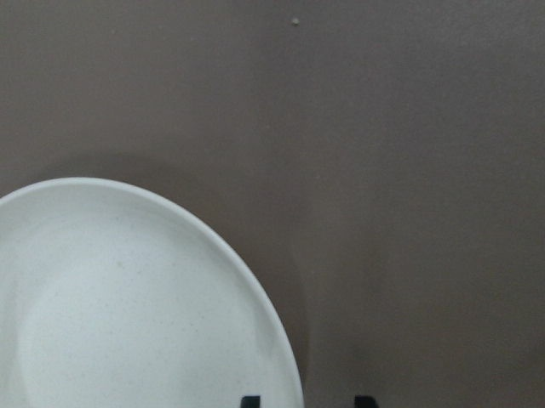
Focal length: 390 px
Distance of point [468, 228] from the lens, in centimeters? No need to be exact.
16 cm.
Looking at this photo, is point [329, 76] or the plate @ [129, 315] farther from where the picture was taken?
The plate @ [129, 315].
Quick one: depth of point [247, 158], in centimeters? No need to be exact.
18 cm.
